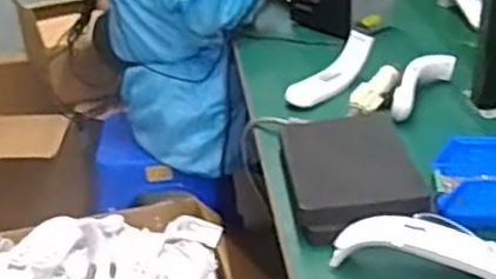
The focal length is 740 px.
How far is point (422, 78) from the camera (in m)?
1.15
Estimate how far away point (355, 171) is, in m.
0.93
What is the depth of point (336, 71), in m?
1.20
